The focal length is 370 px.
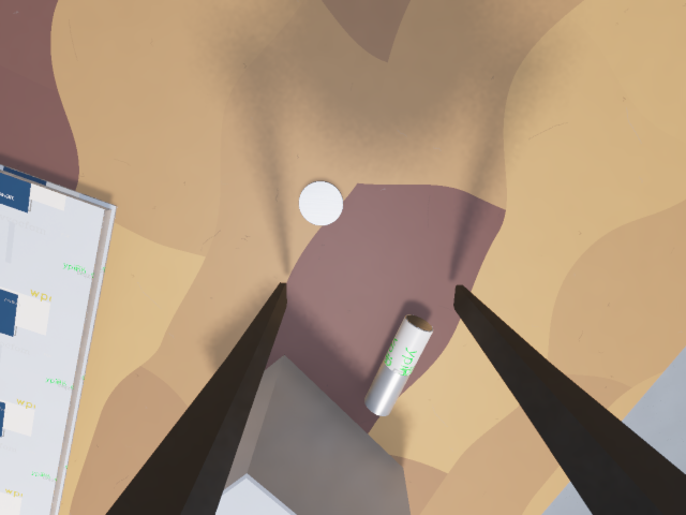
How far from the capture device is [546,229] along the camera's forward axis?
0.540ft

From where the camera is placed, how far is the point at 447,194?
16.1 centimetres

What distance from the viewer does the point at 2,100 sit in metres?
0.15

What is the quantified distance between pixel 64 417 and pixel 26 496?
0.208ft

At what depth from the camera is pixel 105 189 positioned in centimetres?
16.4

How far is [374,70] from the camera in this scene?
5.79 inches

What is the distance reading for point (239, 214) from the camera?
0.17 meters

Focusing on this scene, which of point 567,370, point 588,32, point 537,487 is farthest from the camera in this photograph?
point 537,487

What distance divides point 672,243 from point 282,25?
19.1 centimetres

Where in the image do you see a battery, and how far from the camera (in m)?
(398,365), 0.171 m

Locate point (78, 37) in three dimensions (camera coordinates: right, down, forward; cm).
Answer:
(-10.4, -8.7, 14.6)

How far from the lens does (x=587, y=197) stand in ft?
0.53

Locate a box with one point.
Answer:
(308,456)

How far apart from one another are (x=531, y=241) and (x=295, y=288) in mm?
110

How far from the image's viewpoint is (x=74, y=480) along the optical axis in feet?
0.70

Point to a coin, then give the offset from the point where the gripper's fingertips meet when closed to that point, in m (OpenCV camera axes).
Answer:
(321, 203), offset (-0.022, -0.040, 0.000)

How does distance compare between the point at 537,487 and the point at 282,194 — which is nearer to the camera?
the point at 282,194

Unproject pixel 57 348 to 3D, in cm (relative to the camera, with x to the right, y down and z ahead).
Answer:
(-13.7, 4.4, 17.8)

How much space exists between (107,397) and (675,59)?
0.30 m

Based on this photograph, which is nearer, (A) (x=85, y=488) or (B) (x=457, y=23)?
(B) (x=457, y=23)
